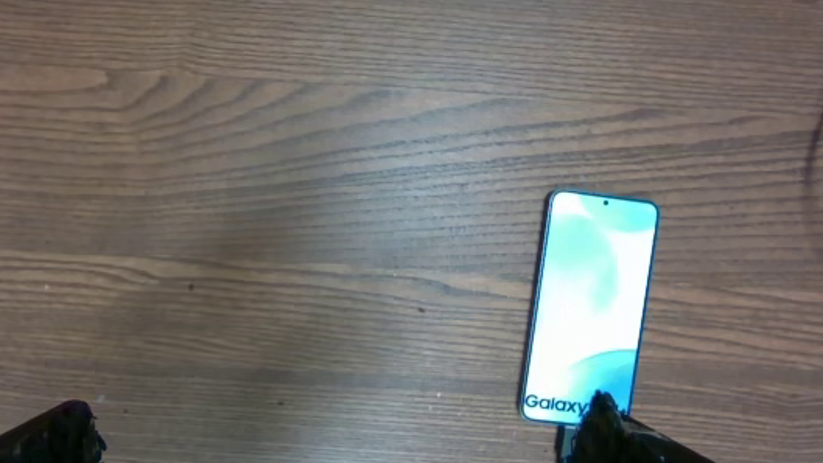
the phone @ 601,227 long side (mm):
157
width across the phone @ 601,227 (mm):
75
